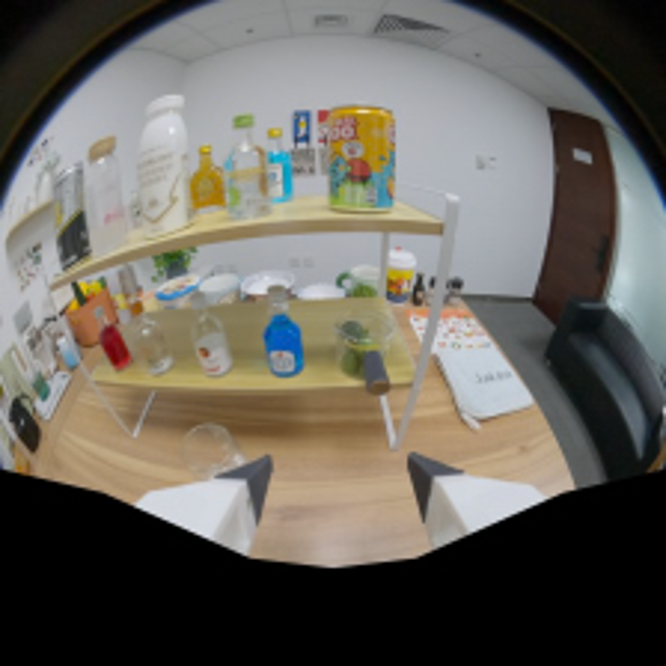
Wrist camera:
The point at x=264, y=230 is 32.2 cm above the table.
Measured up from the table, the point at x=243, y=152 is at 38.7 cm.
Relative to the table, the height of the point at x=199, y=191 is 35.9 cm.
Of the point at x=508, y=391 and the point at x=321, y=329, the point at x=321, y=329 is higher.
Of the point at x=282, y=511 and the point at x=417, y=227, the point at x=417, y=227 is higher.
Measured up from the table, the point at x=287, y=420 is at 0.0 cm.
